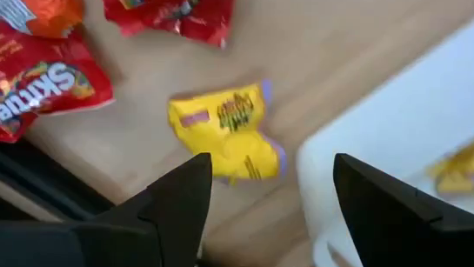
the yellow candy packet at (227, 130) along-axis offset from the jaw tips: 6.9 centimetres
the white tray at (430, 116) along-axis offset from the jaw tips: 9.3 centimetres
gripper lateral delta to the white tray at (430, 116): right 11.9 centimetres
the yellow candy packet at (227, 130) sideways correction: left 2.5 centimetres
